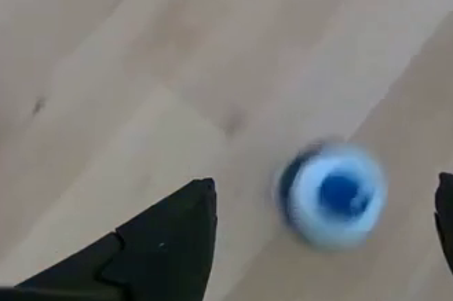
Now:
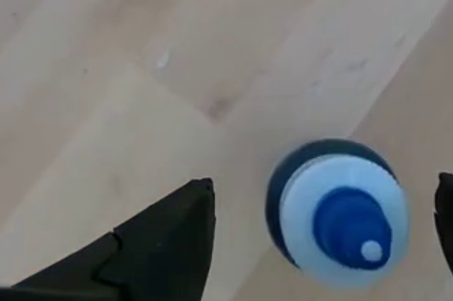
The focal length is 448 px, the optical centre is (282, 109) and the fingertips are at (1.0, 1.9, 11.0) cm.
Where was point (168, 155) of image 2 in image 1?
[189, 162]
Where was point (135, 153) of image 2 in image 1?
[160, 159]
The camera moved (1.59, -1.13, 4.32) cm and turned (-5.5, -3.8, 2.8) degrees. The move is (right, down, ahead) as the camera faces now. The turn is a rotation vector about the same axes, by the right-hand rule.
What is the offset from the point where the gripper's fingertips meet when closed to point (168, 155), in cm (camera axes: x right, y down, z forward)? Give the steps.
Same point in image 1: (189, 162)
Lens distortion: small
Without the rotation = (189, 162) rotated by (5.5, 3.8, -2.8) degrees = (222, 122)
Disparity in x = 222 - 168 = 54 px
Pixels from centre = 222 - 282 = -60 px
Depth = (focal length * move right - pixels from centre * move ahead) / disparity = (448 * 1.59 - (-60) * 4.32) / 54 = (712.32 - (-259.2)) / 54 = 971.52 / 54 = 18.0 cm
Right of the camera = (x - centre x) * depth / focal length = (168 - 282) * 18.0 / 448 = -4.6 cm
Down from the camera = (y - centre y) * depth / focal length = (155 - 109) * 18.0 / 448 = 1.8 cm
From the fingertips = (right, down, depth) - fingertips = (-4.6, 1.8, 18.0) - (1.0, 1.9, 11.0) = (-5.6, -0.1, 7.0) cm
Would the fingertips close on that exact spot? no
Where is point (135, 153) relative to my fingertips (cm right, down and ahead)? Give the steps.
Same point in image 1: (160, 159)
Lens distortion: small
Without the rotation = (160, 159) rotated by (5.5, 3.8, -2.8) degrees = (194, 120)
Disparity in x = 194 - 135 = 59 px
Pixels from centre = 194 - 282 = -88 px
Depth = (focal length * move right - pixels from centre * move ahead) / disparity = (448 * 1.59 - (-88) * 4.32) / 59 = (712.32 - (-380.16)) / 59 = 1092.48 / 59 = 18.5 cm
Right of the camera = (x - centre x) * depth / focal length = (135 - 282) * 18.5 / 448 = -6.1 cm
Down from the camera = (y - centre y) * depth / focal length = (153 - 109) * 18.5 / 448 = 1.8 cm
From the fingertips = (right, down, depth) - fingertips = (-6.1, 1.8, 18.5) - (1.0, 1.9, 11.0) = (-7.1, -0.1, 7.5) cm
Would the fingertips close on that exact spot? no
